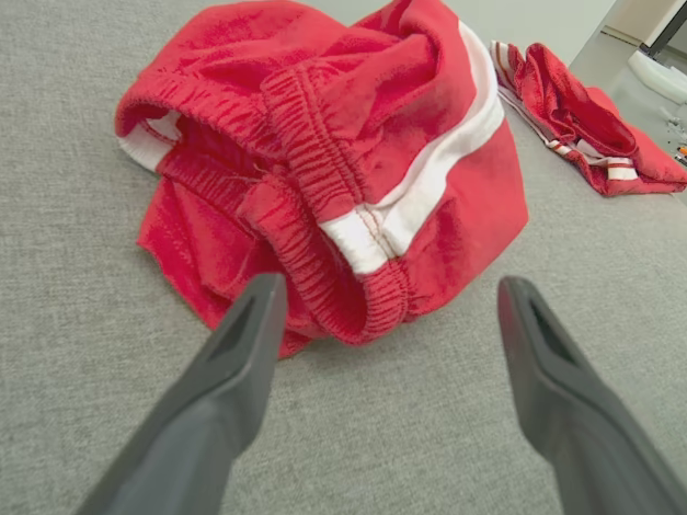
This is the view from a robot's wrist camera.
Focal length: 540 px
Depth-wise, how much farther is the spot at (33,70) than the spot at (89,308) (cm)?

Approximately 7 cm

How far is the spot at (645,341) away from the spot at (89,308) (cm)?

Approximately 30 cm

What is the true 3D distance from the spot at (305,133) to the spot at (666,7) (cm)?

Approximately 452 cm

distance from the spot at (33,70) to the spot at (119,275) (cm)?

Approximately 12 cm

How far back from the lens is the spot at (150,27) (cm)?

Approximately 31 cm

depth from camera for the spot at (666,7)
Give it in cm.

Approximately 363 cm

